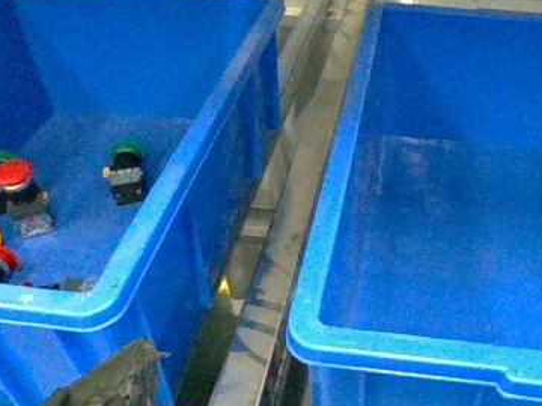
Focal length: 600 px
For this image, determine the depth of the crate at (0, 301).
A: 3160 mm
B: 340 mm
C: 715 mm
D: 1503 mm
B
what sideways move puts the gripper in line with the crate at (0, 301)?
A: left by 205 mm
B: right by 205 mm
A
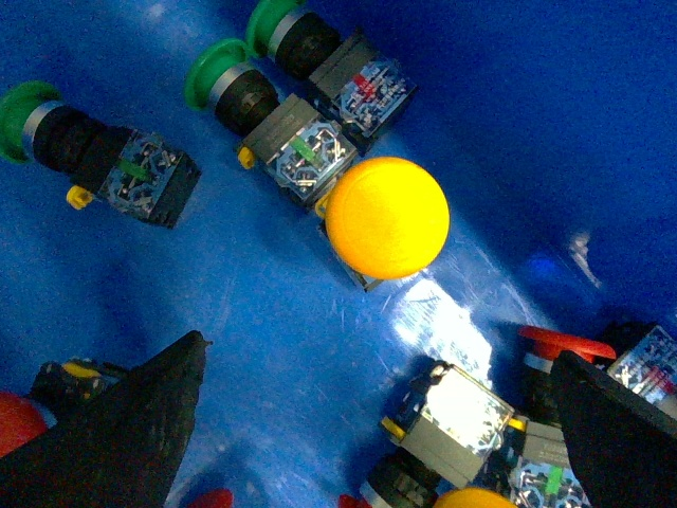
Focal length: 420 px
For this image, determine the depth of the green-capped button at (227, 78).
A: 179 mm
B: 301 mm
A
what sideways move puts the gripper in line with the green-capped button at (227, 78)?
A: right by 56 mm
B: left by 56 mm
B
